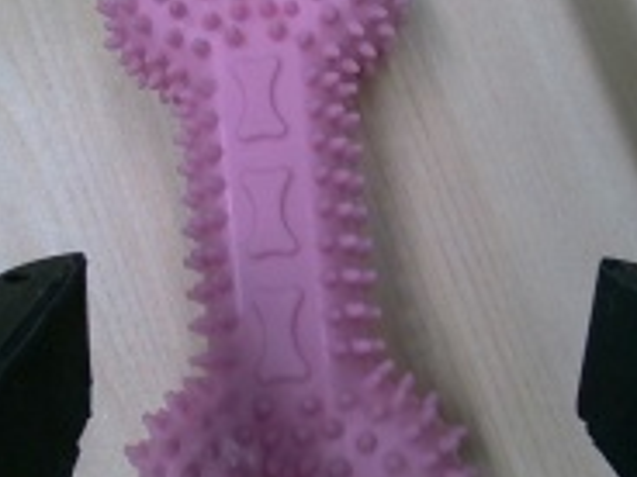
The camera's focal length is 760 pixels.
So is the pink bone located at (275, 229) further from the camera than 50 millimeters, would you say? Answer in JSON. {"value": true}
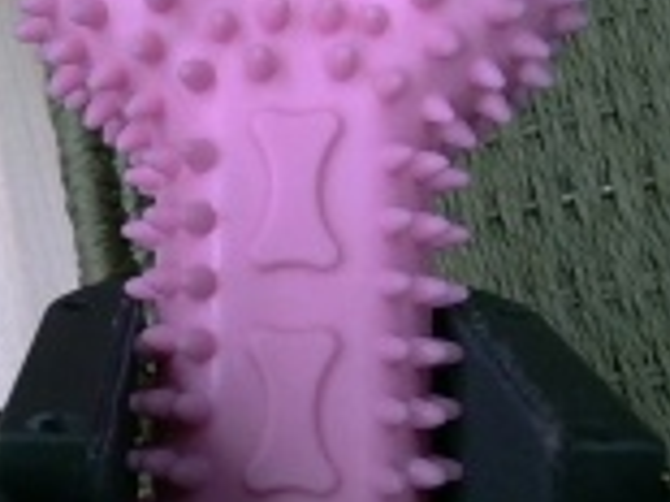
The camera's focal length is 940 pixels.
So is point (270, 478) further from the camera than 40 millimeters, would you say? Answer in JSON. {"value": true}
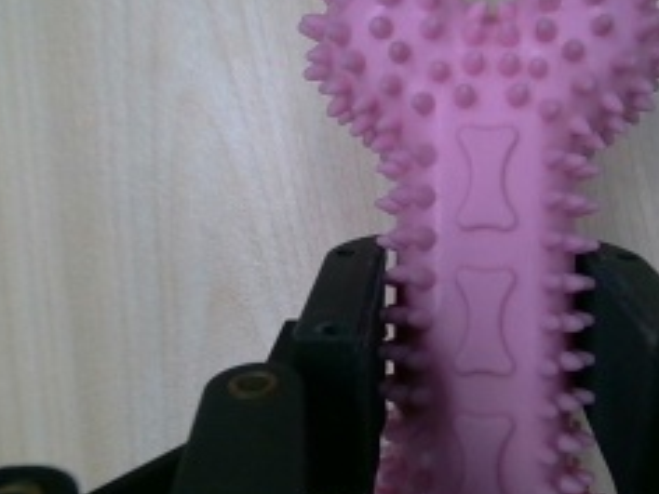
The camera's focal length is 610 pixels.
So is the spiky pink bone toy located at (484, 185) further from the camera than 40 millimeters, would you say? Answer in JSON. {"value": true}
